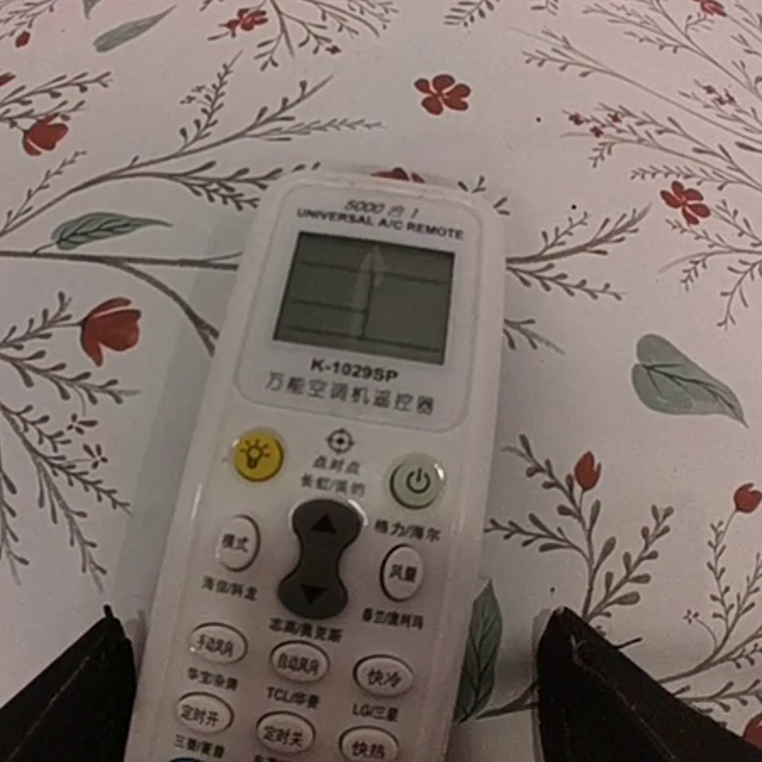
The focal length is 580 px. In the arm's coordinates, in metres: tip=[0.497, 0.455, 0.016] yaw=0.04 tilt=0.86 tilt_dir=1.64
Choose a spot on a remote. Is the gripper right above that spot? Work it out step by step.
Remote: pixel (311, 613)
Spot straight below the gripper: (334, 647)
Gap right in the image ≈ -0.003 m
Gap up in the image ≈ 0.007 m
Image right, in the arm's axes = (cos(yaw), sin(yaw)) = (cos(0.04), sin(0.04)) = (0.999, 0.040)
Image up, in the arm's axes = (-sin(yaw), cos(yaw)) = (-0.040, 0.999)
Move = gap right · image right + gap up · image up = -0.003 · (0.999, 0.040) + 0.007 · (-0.040, 0.999) = (-0.003, 0.007) m
New position = tip + move = (0.497, 0.455) + (-0.003, 0.007) = (0.494, 0.462) m
Distance to move = √((-0.003)² + 0.007²) = 0.008 m
Lined up (within 0.02 m)? 0.008 < 0.02, so yes
